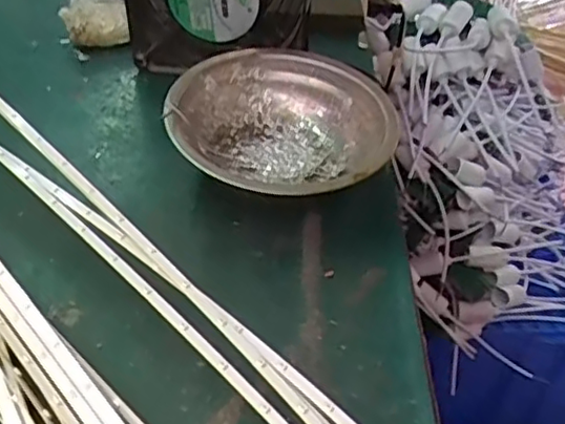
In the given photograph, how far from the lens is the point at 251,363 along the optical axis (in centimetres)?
27.6

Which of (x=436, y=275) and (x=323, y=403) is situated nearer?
(x=323, y=403)

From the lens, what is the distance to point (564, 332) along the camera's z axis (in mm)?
914

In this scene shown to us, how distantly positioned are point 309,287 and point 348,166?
93mm

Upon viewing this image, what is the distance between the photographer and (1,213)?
0.368m

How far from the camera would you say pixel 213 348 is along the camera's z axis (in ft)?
0.916

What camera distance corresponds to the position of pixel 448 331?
86.7 centimetres

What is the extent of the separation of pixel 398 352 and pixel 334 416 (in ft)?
0.181

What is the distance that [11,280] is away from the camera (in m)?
0.305

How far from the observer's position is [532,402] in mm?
1020

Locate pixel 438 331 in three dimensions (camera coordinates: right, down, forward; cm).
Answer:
(20.0, 15.3, 86.0)

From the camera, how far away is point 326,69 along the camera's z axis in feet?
1.368

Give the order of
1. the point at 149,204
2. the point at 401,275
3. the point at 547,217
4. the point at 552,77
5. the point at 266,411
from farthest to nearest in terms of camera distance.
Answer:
the point at 552,77
the point at 547,217
the point at 149,204
the point at 401,275
the point at 266,411

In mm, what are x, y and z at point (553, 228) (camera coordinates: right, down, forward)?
(382, 23, 950)

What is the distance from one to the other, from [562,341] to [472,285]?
0.520 feet

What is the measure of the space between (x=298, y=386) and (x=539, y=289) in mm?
759

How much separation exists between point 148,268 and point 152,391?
55 millimetres

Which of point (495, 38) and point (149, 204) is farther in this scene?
point (495, 38)

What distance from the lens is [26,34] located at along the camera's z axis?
0.506 meters

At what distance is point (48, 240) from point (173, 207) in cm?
7.0

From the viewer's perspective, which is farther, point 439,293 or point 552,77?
point 552,77

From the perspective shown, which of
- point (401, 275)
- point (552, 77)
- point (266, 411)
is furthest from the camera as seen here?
point (552, 77)

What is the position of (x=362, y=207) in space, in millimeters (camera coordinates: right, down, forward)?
(45, -3, 375)
